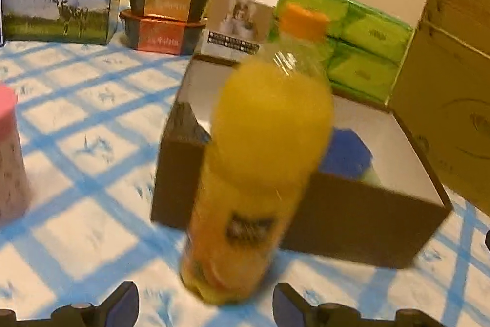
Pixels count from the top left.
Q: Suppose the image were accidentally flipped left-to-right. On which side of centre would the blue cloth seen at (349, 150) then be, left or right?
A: Left.
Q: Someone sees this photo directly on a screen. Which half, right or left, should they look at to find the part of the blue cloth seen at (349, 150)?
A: Right.
